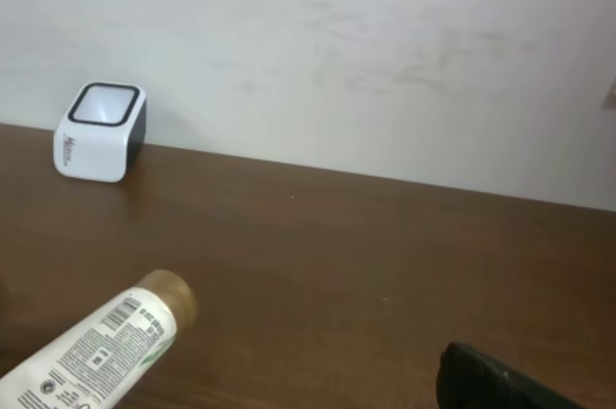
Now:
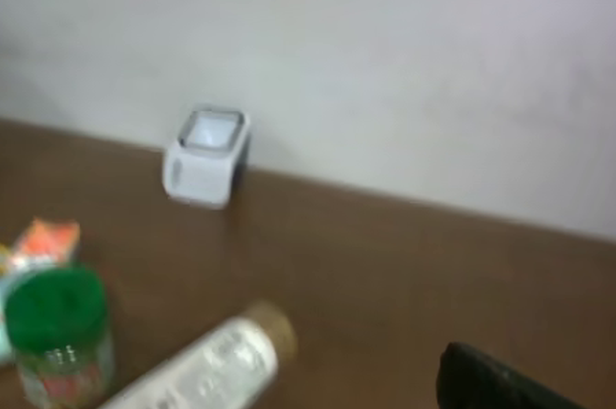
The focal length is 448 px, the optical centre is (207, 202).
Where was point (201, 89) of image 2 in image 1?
[92, 64]
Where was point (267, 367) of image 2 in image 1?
[166, 333]
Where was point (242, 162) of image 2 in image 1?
[139, 136]
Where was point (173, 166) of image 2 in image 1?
[64, 144]
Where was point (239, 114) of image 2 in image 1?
[134, 89]
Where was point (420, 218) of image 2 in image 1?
[317, 184]
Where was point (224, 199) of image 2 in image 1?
[120, 174]
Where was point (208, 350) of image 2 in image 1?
[99, 323]
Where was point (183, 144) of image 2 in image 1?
[74, 121]
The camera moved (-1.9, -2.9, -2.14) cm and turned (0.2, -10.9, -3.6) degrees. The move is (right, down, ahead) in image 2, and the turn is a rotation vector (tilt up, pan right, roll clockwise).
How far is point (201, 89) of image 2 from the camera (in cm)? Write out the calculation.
In image 1: (92, 64)
Lens distortion: small
Corrected for the turn = (92, 64) rotated by (-0.2, 10.9, 3.6) degrees = (188, 65)
Shift in y = 65 - 89 = -24 px
Pixels from centre = 65 - 202 = -137 px
Depth = (focal length × move down - pixels from centre × move ahead) / shift = (448 × (-2.9) - (-137) × (-2.14)) / (-24) = (-1299.2 - 293.18) / (-24) = -1592.38 / (-24) = 66.3 cm
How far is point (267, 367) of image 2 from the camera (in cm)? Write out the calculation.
In image 1: (166, 333)
Lens distortion: small
Corrected for the turn = (166, 333) rotated by (-0.2, 10.9, 3.6) degrees = (243, 334)
Shift in y = 334 - 367 = -33 px
Pixels from centre = 334 - 202 = 132 px
Depth = (focal length × move down - pixels from centre × move ahead) / shift = (448 × (-2.9) - 132 × (-2.14)) / (-33) = (-1299.2 - (-282.48)) / (-33) = -1016.72 / (-33) = 30.8 cm
